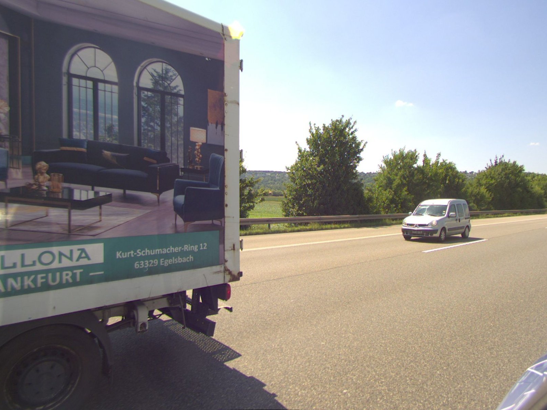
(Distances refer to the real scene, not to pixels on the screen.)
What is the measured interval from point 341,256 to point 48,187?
8392mm

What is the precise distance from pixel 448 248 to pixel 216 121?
10.9 metres

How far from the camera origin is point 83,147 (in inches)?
87.6

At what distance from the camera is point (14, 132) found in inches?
77.6

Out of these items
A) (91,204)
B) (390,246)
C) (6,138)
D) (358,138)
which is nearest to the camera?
(6,138)

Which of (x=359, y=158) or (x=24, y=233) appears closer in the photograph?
(x=24, y=233)

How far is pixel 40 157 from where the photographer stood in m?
2.06

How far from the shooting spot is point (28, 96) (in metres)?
2.00

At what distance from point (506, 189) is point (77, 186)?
63343 millimetres

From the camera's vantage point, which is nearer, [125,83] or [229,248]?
[125,83]

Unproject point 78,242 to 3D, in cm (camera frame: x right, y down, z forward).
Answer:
(-127, 24, 218)

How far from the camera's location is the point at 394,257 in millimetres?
9457

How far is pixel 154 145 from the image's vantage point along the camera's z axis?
8.42 feet

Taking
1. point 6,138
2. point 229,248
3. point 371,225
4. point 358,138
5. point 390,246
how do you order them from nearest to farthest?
point 6,138, point 229,248, point 390,246, point 371,225, point 358,138

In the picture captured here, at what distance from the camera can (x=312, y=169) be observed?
85.0 feet

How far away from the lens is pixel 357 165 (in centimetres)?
2712

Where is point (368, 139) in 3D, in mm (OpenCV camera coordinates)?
(7383, -4873, 26465)

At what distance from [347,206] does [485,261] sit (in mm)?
16822

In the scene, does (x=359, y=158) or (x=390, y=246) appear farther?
(x=359, y=158)

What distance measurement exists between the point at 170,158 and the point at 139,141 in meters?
0.26

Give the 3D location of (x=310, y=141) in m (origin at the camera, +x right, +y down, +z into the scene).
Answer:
(2.86, -4.75, 26.56)

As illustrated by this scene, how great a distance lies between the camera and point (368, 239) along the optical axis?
565 inches

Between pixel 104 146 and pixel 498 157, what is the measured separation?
231ft
